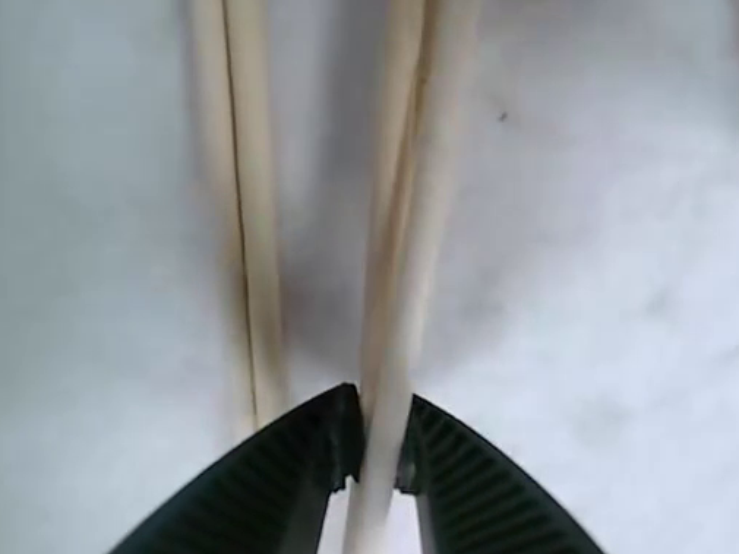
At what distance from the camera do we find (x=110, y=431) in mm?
149

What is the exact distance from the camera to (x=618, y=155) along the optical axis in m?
0.12

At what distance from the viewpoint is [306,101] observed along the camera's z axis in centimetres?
12.2

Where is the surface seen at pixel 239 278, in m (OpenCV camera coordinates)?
(-0.026, 0.000, 0.135)

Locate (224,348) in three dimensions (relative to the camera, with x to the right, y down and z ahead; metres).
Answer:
(-0.031, 0.015, 0.141)

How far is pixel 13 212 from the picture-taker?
0.13m

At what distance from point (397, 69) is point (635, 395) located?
0.09m

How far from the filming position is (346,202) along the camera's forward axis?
12.9cm

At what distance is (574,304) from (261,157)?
2.71 inches

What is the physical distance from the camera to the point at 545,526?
0.305 ft

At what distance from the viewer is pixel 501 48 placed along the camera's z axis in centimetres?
11.7

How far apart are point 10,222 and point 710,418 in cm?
15.0

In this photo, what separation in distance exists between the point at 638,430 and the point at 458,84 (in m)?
0.09

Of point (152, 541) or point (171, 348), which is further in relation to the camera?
point (171, 348)

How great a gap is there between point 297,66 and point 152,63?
2.6 cm

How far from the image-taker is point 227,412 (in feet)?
0.48

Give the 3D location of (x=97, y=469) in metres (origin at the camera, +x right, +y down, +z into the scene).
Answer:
(-0.062, 0.044, 0.153)

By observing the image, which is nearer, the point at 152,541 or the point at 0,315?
the point at 152,541

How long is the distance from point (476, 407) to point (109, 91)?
0.10 meters

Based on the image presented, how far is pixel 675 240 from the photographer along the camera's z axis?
0.13m
